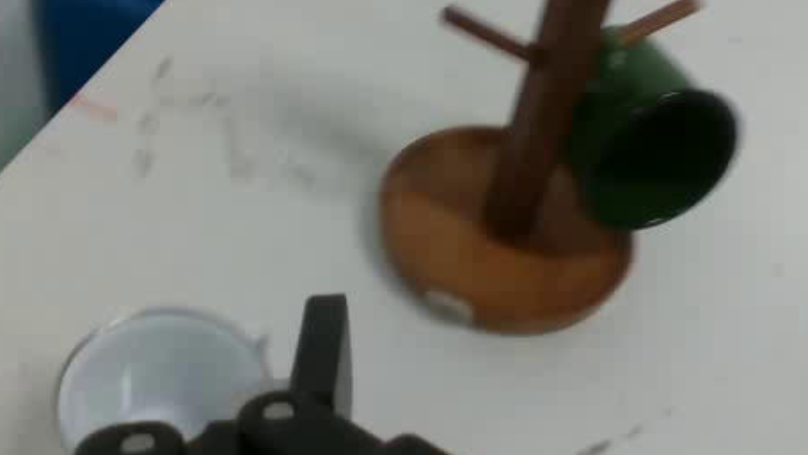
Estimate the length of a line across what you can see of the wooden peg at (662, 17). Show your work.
Physical span ≈ 4.1 cm
Edges: (618, 39), (698, 0)
Span in the image = √((698 − 618)² + (39 − 0)²) = 89 px
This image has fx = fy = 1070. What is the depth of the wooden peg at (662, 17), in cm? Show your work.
Distance = focal length × physical span ÷ span in the image = 1070 × 4.1 ÷ 89 = 49.3 cm
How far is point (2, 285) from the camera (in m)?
0.546
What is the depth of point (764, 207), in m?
0.691
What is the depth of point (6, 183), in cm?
59.0
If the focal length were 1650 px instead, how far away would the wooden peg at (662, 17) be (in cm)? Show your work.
Distance = focal length × physical span ÷ span in the image = 1650 × 4.1 ÷ 89 = 76.0 cm
